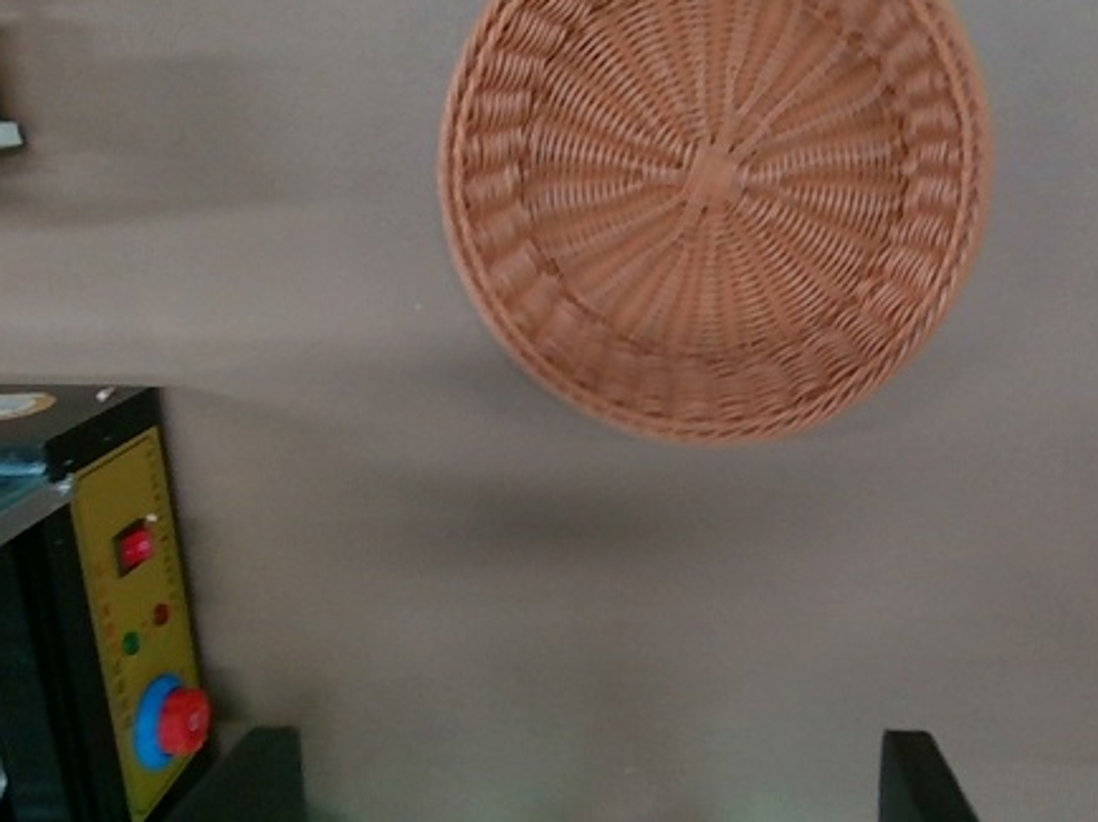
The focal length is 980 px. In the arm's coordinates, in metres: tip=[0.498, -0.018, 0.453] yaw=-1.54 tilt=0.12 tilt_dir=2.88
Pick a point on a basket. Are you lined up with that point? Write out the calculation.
Basket: pixel (717, 158)
Where the gripper would land: (671, 313)
Offset right in the image ~ 0.028 m
Offset up in the image ~ 0.090 m
Image right, in the arm's axes = (cos(yaw), sin(yaw)) = (cos(-1.54), sin(-1.54)) = (0.031, -1.000)
Image up, in the arm's axes = (-sin(yaw), cos(yaw)) = (1.000, 0.031)
Move = offset right * image right + offset up * image up = 0.028 * (0.031, -1.000) + 0.090 * (1.000, 0.031) = (0.091, -0.025) m
New position = tip + move = (0.498, -0.018) + (0.091, -0.025) = (0.589, -0.043) m
Distance to move = sqrt(0.091**2 + (-0.025)**2) = 0.094 m
Lined up (within 0.02 m)? 0.094 >= 0.02, so no
